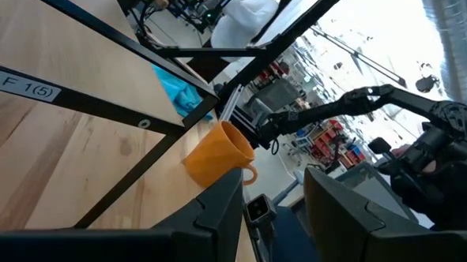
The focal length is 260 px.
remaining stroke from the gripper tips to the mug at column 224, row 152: 11.4 inches
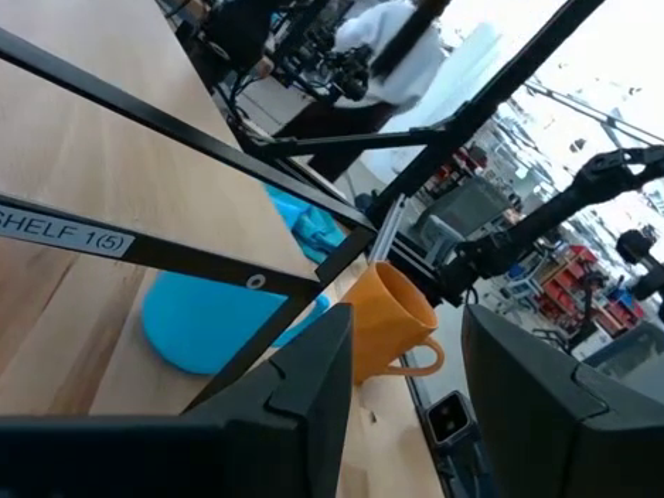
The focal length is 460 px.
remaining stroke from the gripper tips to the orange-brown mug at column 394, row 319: 11.0 inches
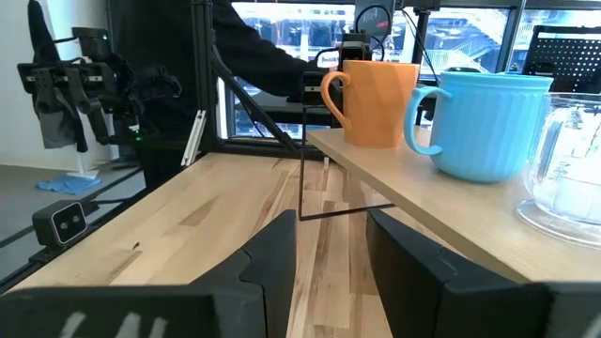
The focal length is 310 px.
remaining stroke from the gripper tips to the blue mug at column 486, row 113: 5.8 inches
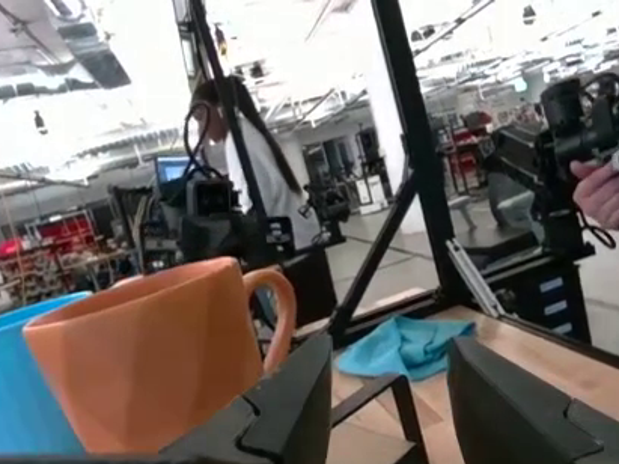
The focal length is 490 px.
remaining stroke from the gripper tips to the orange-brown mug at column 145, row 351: 2.4 inches
